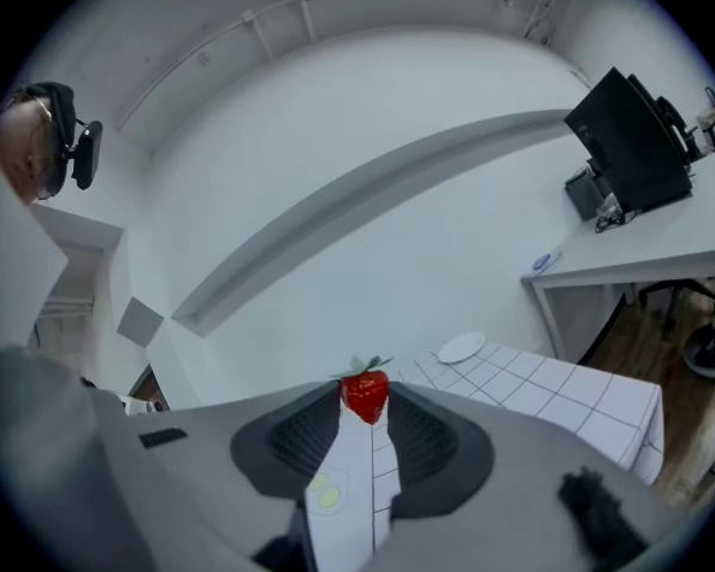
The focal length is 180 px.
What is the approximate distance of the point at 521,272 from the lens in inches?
26.00

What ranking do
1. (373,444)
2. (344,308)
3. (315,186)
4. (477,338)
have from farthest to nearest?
(344,308), (315,186), (477,338), (373,444)

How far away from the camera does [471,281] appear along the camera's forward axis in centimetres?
69.3

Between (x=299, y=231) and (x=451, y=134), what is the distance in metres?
0.836

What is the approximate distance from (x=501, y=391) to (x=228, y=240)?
998mm

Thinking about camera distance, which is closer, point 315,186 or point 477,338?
point 477,338

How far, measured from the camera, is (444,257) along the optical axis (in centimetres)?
71.4

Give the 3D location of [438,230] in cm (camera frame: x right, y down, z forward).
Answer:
(34.8, -24.0, 72.3)

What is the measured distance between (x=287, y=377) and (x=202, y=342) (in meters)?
0.543

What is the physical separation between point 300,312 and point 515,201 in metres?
1.173

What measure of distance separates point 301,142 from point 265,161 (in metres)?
0.182

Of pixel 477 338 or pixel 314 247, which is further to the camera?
pixel 314 247

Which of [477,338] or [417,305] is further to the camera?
[417,305]

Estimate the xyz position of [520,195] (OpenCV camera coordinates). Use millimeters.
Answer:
(825, -468, 674)

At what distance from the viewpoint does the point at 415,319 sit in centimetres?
71.4

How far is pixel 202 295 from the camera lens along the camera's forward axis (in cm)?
76.2

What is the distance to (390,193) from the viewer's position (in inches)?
29.92

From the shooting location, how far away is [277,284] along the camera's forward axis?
0.800 meters

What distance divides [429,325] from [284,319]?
630 mm

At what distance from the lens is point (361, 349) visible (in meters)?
0.733

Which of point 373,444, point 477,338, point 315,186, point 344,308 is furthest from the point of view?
point 344,308

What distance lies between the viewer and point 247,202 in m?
0.674

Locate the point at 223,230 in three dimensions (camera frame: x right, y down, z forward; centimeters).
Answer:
(-58.9, -24.4, 68.2)
